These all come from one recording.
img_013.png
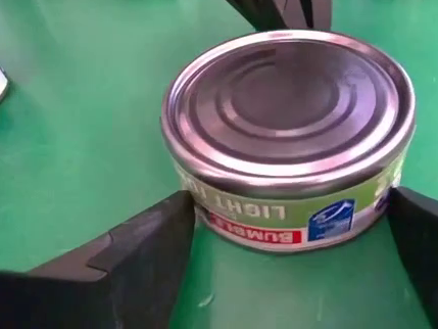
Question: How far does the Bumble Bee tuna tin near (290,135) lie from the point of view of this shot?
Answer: ~9.4 cm

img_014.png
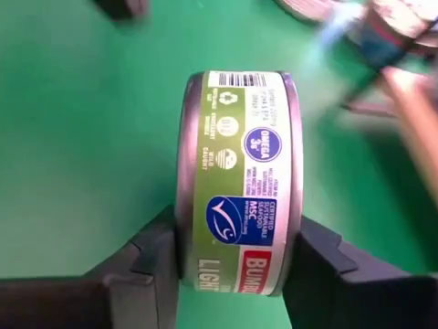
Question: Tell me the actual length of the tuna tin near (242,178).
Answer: ~7.1 cm

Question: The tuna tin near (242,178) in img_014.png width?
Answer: ~3.4 cm

